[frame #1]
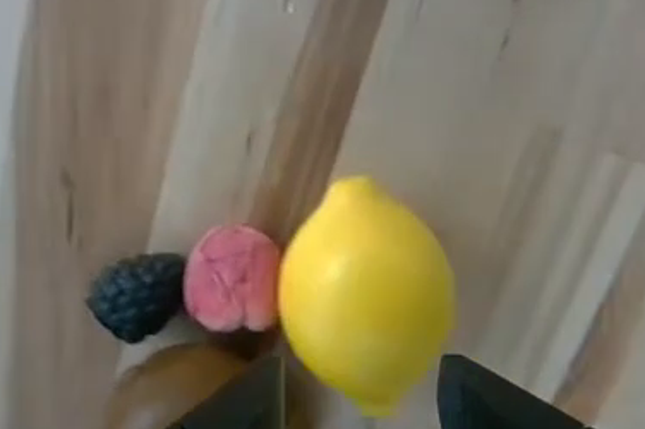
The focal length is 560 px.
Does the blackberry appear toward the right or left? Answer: left
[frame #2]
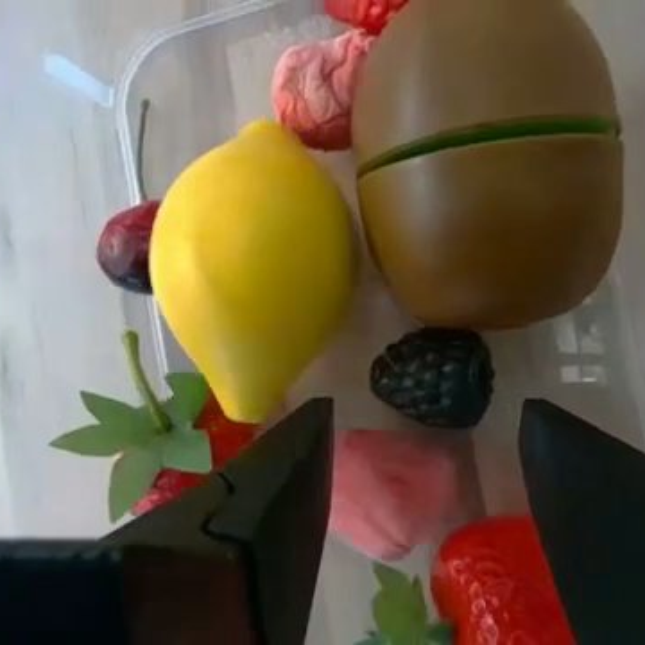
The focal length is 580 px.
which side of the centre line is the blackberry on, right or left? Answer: right
